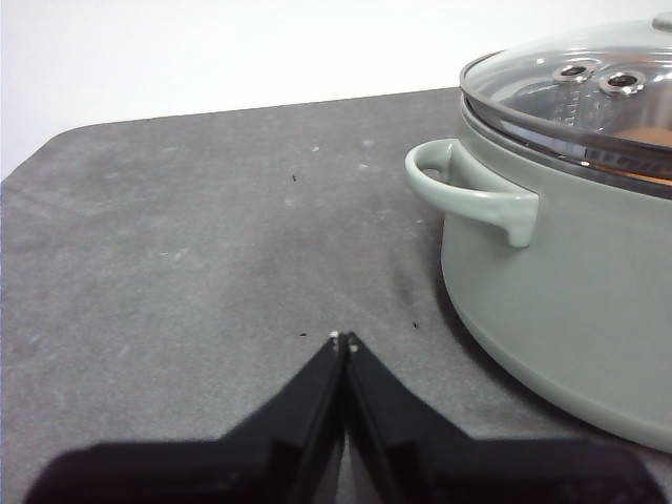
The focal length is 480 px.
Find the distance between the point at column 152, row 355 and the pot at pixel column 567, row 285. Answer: Straight line: 9.4 inches.
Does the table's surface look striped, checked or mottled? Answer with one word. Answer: Mottled
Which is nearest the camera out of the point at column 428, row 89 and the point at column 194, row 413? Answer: I'd say the point at column 194, row 413.
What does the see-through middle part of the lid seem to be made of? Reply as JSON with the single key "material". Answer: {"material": "glass"}
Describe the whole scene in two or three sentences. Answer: A large pale green pot with a see-through lid stands on the right side of a dark grey table, partly cut off by the edge of the photo. The rest of the tabletop is mostly bare, with a few small dark specks, and the background behind it is white. The dark tips of a gripper reach in from the bottom.
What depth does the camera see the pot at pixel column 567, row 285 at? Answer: That's 7.6 inches.
